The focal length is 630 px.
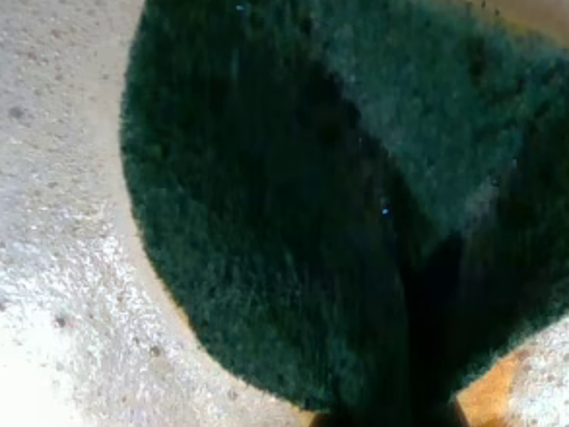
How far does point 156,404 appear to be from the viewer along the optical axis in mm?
117

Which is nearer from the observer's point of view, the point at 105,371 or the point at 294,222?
the point at 294,222

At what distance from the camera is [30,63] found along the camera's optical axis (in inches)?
3.96

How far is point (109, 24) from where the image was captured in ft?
0.318

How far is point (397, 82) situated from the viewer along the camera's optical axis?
3.30 inches

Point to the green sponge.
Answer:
(395,162)

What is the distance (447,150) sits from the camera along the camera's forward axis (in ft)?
0.276

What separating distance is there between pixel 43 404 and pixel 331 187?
68mm

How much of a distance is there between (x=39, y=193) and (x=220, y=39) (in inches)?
1.60

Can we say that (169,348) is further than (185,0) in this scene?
Yes

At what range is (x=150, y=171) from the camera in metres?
0.093

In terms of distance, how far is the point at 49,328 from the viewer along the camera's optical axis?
0.114 metres

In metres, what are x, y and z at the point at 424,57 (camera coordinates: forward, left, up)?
(0.083, -0.019, 0.021)

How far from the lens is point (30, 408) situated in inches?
4.70

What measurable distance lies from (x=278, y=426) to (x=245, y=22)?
0.070 metres

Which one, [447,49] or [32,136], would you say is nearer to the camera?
[447,49]

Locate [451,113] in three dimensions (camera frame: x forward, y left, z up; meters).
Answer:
(0.083, -0.023, 0.014)

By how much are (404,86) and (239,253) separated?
0.107 feet
